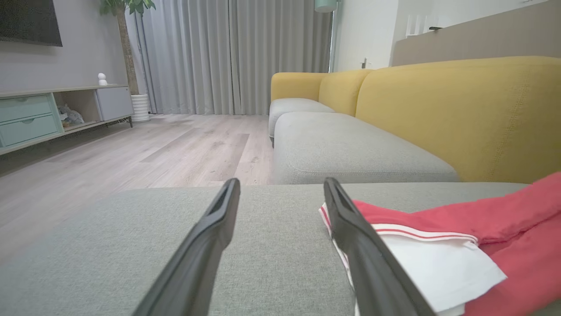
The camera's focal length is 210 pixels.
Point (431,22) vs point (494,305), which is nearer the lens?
point (494,305)
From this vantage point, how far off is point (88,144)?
approx. 192 centimeters
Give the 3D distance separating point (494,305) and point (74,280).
approx. 42 centimeters
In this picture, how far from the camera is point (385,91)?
approx. 119 centimeters
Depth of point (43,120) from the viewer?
approx. 149 centimeters
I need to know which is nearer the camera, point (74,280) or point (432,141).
point (74,280)
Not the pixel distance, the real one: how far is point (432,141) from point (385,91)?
approx. 50 centimeters
